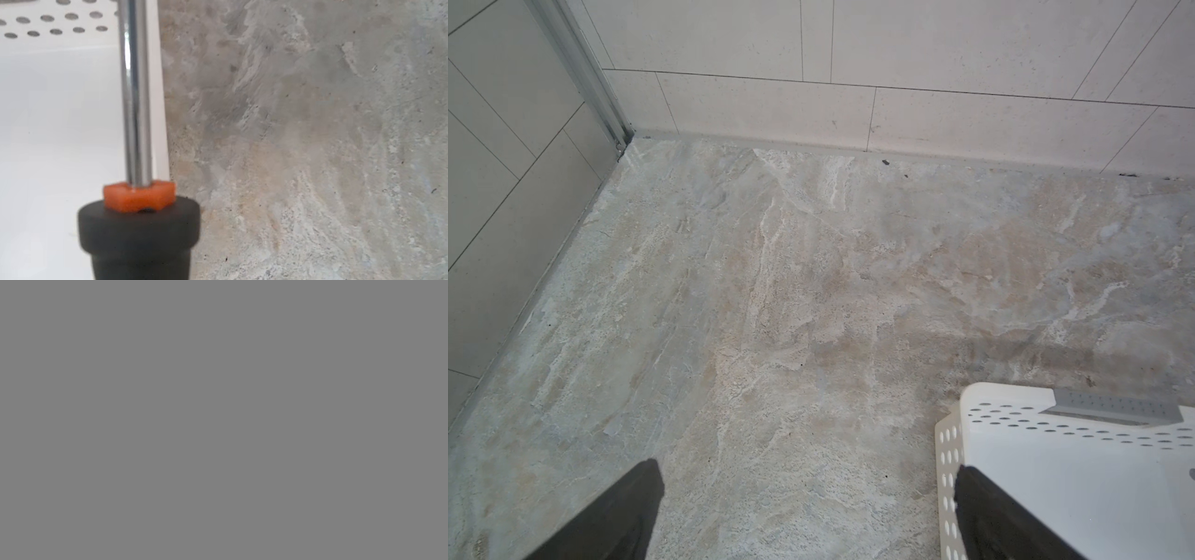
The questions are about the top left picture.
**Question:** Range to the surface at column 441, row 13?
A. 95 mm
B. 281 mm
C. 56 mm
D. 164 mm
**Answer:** B. 281 mm

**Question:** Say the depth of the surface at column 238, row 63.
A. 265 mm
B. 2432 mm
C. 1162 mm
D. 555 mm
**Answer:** A. 265 mm

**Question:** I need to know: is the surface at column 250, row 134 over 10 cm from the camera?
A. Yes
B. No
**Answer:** A. Yes

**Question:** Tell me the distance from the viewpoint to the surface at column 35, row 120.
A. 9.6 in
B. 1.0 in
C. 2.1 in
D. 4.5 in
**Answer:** A. 9.6 in

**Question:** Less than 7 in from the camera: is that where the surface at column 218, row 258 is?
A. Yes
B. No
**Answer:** B. No

